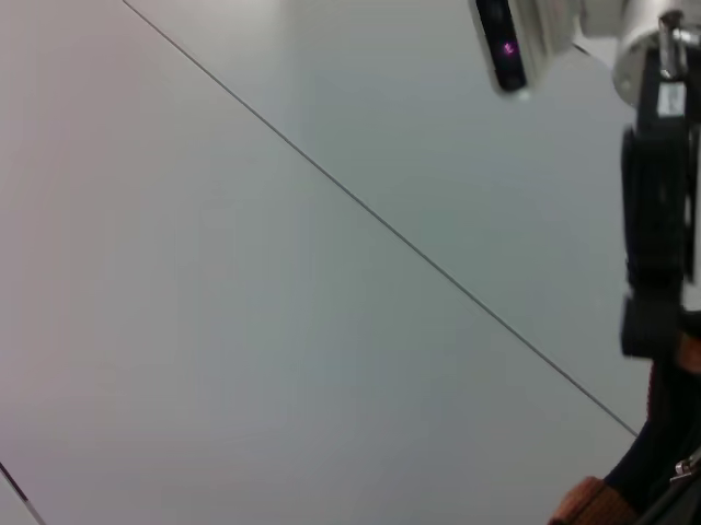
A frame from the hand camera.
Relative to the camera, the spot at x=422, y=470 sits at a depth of 53 cm.
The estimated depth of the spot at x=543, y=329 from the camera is 58 cm.
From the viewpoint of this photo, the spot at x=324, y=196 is 63 cm away.
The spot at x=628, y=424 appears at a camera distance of 55 cm.
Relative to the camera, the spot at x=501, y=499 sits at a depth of 52 cm.
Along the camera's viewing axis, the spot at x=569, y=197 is 64 cm out.
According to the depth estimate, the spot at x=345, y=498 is 52 cm from the camera.
